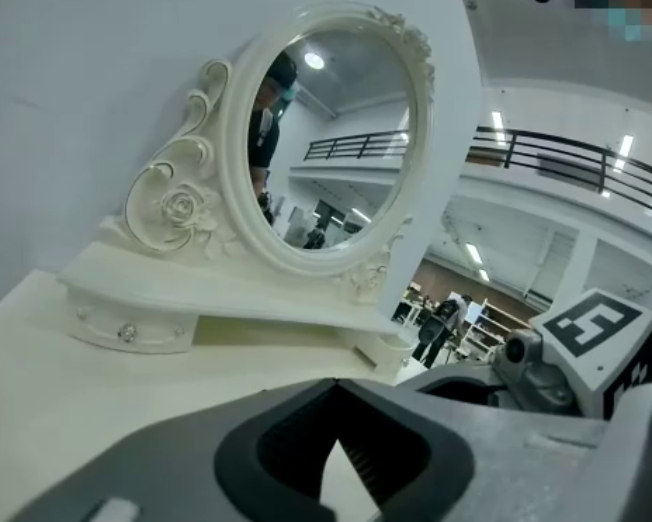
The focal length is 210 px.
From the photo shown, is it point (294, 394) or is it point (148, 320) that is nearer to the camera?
point (294, 394)

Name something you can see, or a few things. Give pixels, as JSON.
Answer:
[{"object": "drawer", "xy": [132, 328]}, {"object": "mirror", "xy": [335, 137]}]

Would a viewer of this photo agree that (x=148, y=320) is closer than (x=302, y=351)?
Yes

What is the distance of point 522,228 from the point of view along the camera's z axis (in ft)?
7.777

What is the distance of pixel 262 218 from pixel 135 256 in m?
0.218

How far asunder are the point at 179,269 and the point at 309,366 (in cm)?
29.4

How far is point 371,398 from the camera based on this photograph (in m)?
0.079

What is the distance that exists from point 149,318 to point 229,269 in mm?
180

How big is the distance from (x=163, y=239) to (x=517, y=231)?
12.572 ft

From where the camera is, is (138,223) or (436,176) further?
(436,176)

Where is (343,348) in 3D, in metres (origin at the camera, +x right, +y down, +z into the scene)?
(0.045, 0.226, 0.523)

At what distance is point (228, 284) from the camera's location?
0.361m

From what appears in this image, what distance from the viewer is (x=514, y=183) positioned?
1919 millimetres

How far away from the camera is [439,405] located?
6.5 centimetres

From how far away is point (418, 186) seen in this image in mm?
588

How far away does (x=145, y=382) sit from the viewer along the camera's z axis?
0.185 m

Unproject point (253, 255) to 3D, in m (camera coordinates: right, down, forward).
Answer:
(-0.139, -0.012, 0.399)

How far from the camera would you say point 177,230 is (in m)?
0.301
